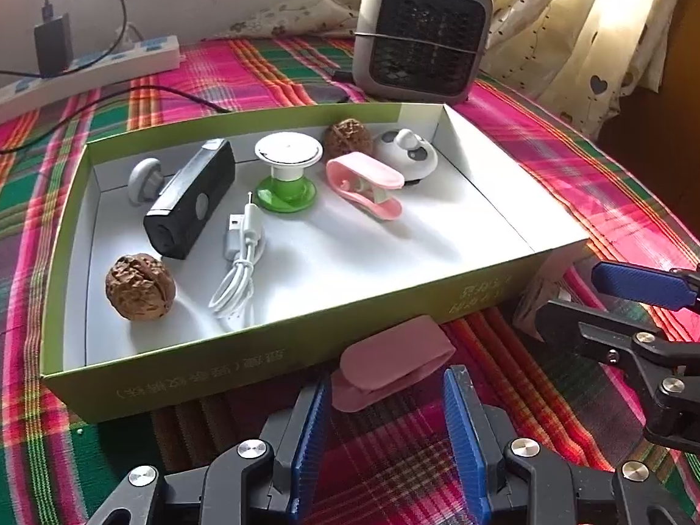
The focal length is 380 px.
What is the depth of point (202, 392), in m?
0.114
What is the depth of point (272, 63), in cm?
35.0
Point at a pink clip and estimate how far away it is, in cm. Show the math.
Pixel: (364, 180)
Endpoints: (355, 203), (379, 161)
Apparent size = √((379 − 355)² + (203 − 161)²) = 48 px
True size ≈ 2.5 cm
Distance from the camera = focal length × true size / apparent size = 380 × 2.5 / 48 = 19.8 cm
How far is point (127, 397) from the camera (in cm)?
9.5
